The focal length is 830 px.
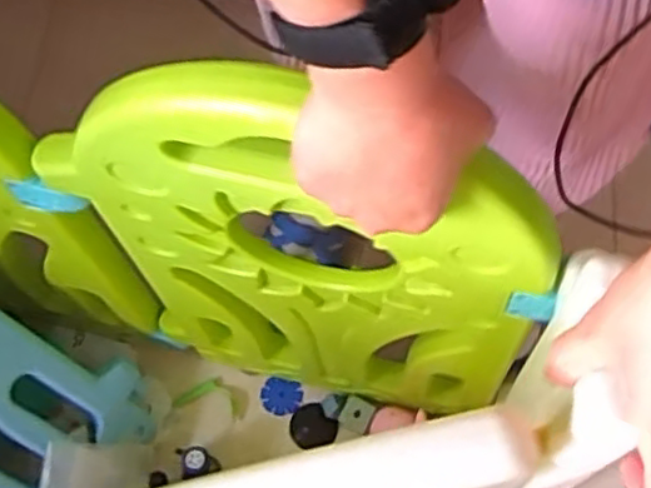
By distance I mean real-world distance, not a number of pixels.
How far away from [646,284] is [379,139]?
135mm

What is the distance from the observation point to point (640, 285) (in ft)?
1.19

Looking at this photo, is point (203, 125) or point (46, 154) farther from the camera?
point (46, 154)

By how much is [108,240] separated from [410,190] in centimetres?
35.9

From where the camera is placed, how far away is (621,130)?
0.73 meters

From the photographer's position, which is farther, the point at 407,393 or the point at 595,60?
the point at 407,393

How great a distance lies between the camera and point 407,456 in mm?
389

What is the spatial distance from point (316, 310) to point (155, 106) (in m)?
0.29

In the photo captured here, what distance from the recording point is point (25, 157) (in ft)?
1.93

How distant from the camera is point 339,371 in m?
0.88

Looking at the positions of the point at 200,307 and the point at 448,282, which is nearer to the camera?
the point at 448,282

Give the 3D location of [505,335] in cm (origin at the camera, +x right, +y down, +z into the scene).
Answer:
(14.3, 7.3, 65.7)

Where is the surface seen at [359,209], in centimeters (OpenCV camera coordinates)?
(1.8, -1.7, 42.2)

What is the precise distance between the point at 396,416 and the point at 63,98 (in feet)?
2.17

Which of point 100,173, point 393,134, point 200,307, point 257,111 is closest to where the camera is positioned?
point 393,134

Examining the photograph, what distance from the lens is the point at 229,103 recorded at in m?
0.44

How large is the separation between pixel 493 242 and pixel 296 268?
0.622ft

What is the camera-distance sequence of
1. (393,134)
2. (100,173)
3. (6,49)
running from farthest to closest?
(6,49) > (100,173) > (393,134)

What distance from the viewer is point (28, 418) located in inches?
32.11

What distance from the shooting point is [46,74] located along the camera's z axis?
1185mm

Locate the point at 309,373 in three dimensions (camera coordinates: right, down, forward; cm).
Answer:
(-1.7, 14.3, 91.7)

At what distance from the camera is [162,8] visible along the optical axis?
127.6 centimetres

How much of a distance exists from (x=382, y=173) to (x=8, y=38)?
3.105 feet
